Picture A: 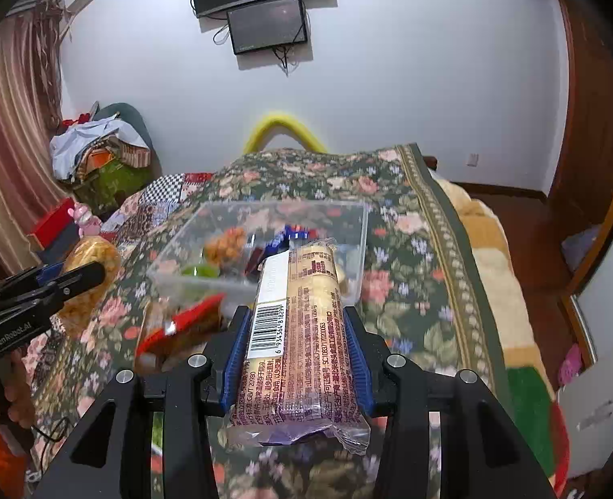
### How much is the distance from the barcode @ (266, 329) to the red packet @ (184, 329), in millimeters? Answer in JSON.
{"value_mm": 120}

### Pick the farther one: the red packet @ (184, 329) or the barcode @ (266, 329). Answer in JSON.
{"value": "red packet"}

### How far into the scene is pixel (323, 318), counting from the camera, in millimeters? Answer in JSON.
{"value_mm": 99}

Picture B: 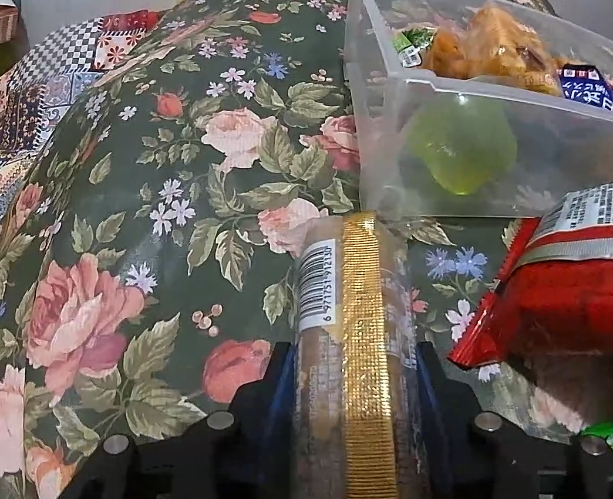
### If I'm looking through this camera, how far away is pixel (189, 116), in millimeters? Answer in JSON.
{"value_mm": 191}

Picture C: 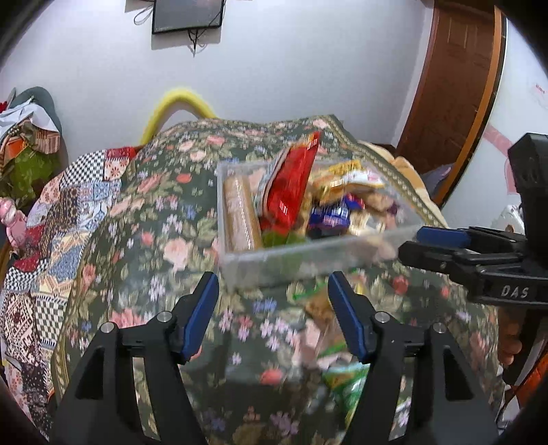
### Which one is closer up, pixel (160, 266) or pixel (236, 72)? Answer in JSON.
{"value": "pixel (160, 266)"}

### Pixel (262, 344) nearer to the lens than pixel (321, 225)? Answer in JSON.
{"value": true}

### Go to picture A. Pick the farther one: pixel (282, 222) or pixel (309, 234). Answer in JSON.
{"value": "pixel (282, 222)"}

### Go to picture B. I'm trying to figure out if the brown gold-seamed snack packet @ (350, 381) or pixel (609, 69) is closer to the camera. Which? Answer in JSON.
{"value": "brown gold-seamed snack packet @ (350, 381)"}

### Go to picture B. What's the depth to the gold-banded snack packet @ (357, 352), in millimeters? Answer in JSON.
{"value_mm": 97}

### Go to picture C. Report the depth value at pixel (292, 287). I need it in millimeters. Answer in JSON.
{"value_mm": 234}

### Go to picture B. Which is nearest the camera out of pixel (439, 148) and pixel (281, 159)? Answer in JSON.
{"value": "pixel (439, 148)"}

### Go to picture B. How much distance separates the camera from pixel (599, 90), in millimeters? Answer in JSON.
{"value_mm": 147}

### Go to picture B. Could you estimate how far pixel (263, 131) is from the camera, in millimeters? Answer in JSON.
{"value_mm": 195}

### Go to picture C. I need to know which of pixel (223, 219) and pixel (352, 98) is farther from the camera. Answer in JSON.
{"value": "pixel (352, 98)"}

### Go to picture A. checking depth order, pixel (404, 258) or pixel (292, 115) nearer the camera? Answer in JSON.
{"value": "pixel (404, 258)"}

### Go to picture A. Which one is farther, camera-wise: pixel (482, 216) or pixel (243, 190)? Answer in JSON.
{"value": "pixel (243, 190)"}

